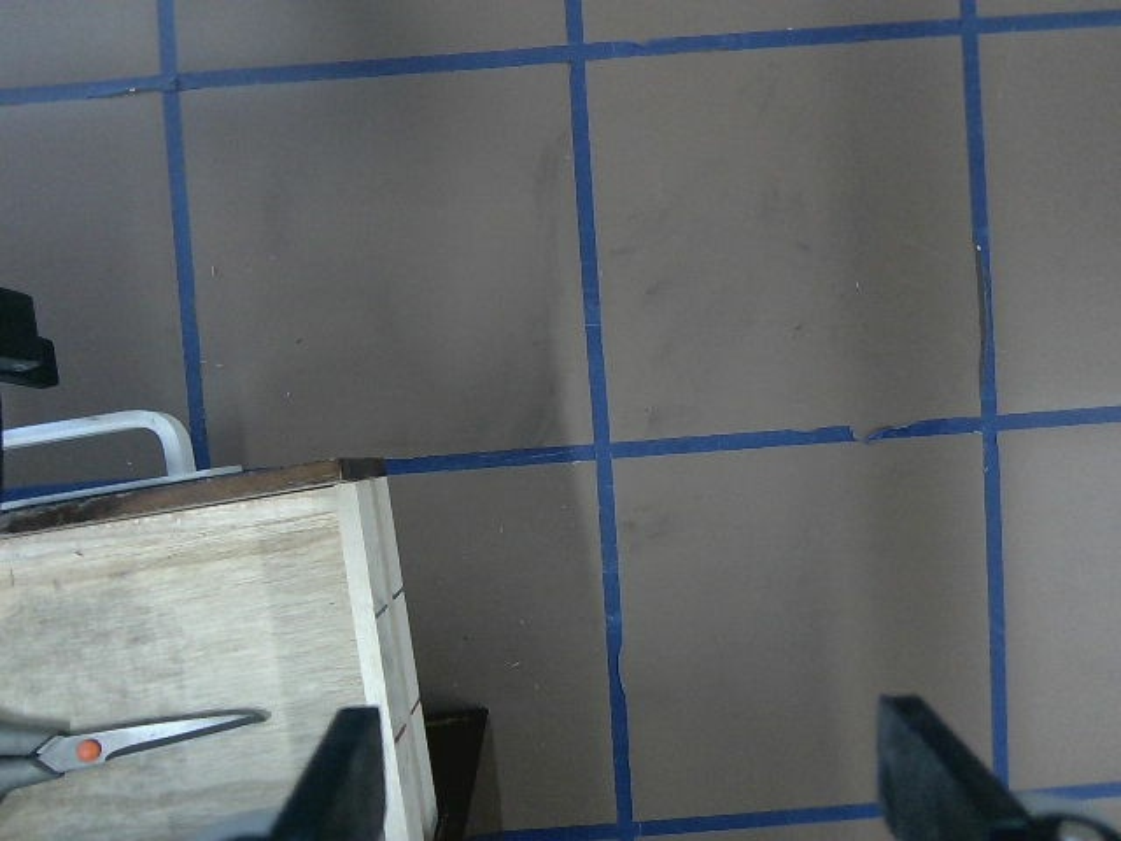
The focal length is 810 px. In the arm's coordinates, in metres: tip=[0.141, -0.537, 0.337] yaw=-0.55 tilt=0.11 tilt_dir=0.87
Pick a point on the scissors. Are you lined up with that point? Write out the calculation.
Scissors: at (37, 754)
Where the gripper would land: (581, 523)
Offset right in the picture ~ -0.256 m
Offset up in the picture ~ -0.086 m
Picture right, in the arm's axes = (cos(yaw), sin(yaw)) = (cos(-0.55), sin(-0.55)) = (0.853, -0.523)
Picture up, in the arm's axes = (-sin(yaw), cos(yaw)) = (0.523, 0.853)
Move = offset right * picture right + offset up * picture up = -0.256 * (0.853, -0.523) + (-0.086) * (0.523, 0.853) = (-0.263, 0.061) m
Goal = tip + move = (0.141, -0.537) + (-0.263, 0.061) = (-0.122, -0.476) m
Length of the move = sqrt((-0.263)**2 + 0.061**2) = 0.270 m
Lined up (within 0.02 m)? 0.270 >= 0.02, so no
